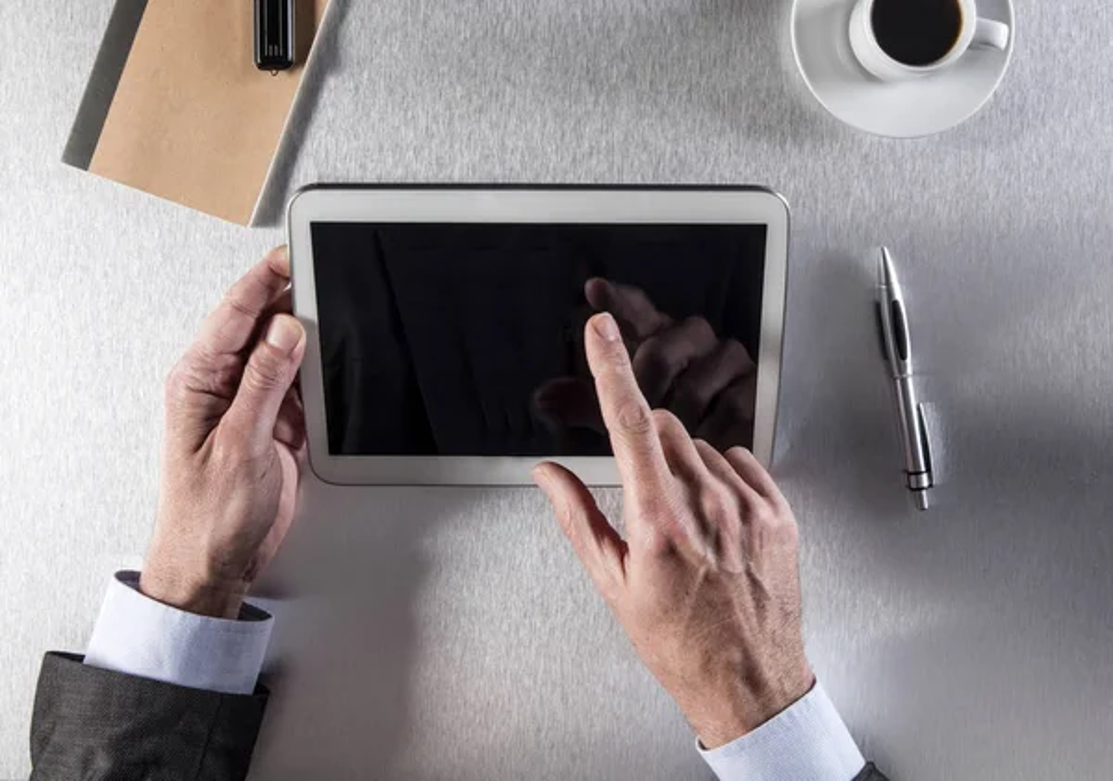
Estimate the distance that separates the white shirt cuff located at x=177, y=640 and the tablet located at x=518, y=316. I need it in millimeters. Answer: Around 243 mm.
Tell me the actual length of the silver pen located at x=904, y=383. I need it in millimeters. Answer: Around 135 mm.
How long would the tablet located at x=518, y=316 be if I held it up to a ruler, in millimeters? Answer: Around 236 mm.
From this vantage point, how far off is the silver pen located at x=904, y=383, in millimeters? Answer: Around 693 mm.
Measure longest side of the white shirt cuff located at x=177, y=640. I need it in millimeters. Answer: Around 88 mm.
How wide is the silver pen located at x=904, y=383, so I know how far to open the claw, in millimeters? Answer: Around 11 mm.
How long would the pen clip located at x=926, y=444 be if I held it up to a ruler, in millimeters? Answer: Around 42 mm.
